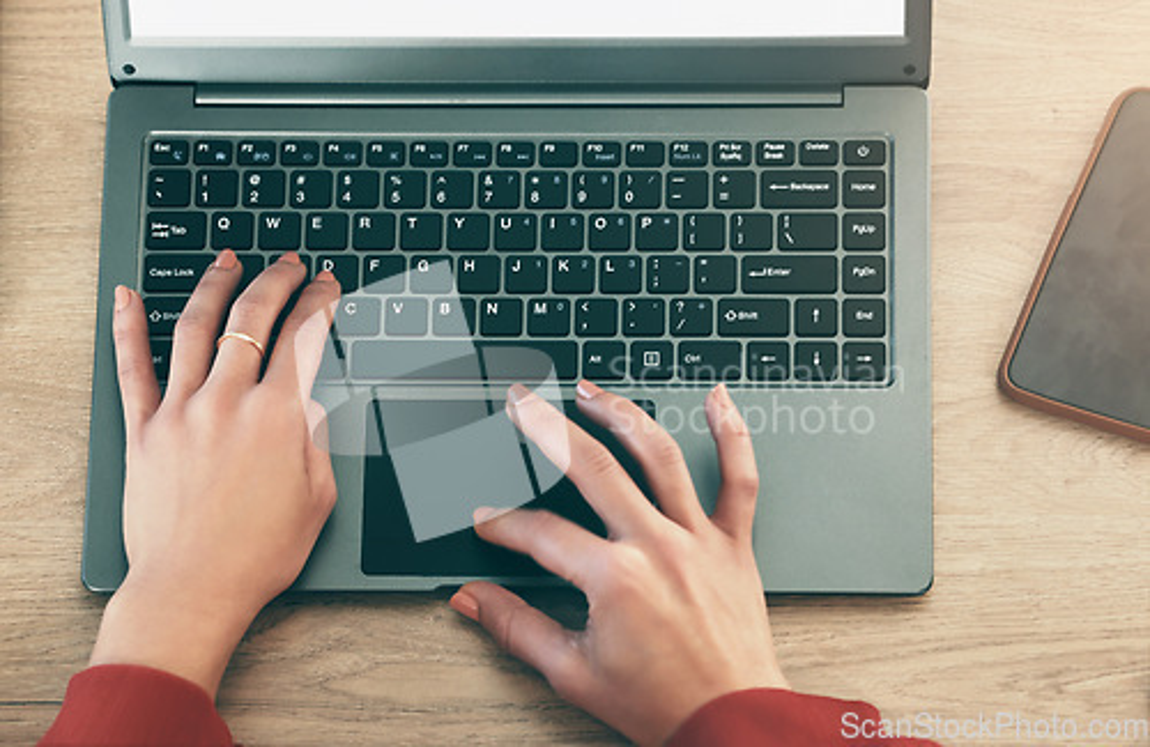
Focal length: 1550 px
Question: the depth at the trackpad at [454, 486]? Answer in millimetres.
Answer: Roughly 600 mm from the viewpoint.

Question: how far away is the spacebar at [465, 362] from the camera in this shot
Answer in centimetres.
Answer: The camera is 60.6 cm from the spacebar at [465, 362].

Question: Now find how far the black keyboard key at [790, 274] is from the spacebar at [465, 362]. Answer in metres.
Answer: Just about 0.133 m.

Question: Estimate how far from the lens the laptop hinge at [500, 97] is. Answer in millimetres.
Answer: It's about 625 mm away.

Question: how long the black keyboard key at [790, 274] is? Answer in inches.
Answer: It measures roughly 1.5 in.

